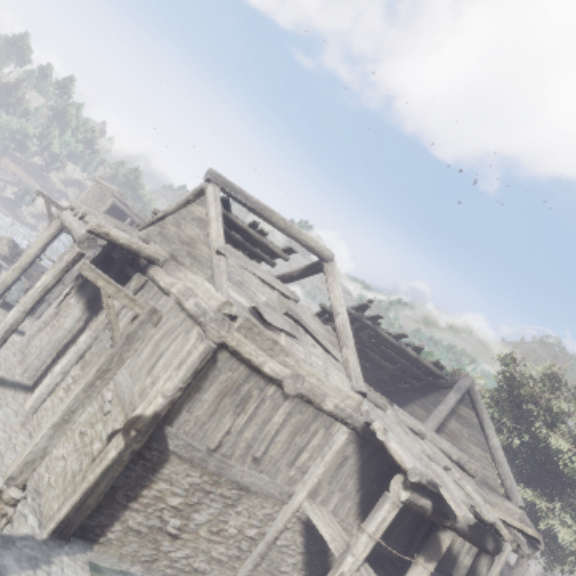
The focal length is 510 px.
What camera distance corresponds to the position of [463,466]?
617 inches

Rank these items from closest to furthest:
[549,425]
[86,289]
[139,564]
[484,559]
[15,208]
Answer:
[139,564] → [484,559] → [86,289] → [549,425] → [15,208]

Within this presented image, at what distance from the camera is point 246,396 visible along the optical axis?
11593mm

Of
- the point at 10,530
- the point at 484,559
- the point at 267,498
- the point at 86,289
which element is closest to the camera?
the point at 10,530

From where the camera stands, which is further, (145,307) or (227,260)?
(227,260)

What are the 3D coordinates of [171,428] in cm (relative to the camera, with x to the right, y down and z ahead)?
(-255, 300, 1077)

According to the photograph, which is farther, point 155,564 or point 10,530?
point 155,564

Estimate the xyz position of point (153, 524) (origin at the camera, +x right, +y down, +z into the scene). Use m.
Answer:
(-3.04, 5.27, 11.21)

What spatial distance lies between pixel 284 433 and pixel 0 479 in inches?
262

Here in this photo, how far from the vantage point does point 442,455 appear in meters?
14.5

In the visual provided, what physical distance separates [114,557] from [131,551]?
0.39m

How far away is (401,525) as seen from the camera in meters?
15.6

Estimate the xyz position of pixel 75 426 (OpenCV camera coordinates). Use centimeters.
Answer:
(-517, 335, 1184)

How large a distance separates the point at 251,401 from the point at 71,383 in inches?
211

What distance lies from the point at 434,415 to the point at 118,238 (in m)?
13.1

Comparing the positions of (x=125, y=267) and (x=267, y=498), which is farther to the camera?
(x=125, y=267)

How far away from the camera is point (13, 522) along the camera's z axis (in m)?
9.38

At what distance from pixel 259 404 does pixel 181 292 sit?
3.23 meters

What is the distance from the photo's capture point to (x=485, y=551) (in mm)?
14052

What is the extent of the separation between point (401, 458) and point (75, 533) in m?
7.25

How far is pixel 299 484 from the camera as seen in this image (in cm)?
1320

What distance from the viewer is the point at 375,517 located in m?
11.6

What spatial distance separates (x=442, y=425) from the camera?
22.1 metres
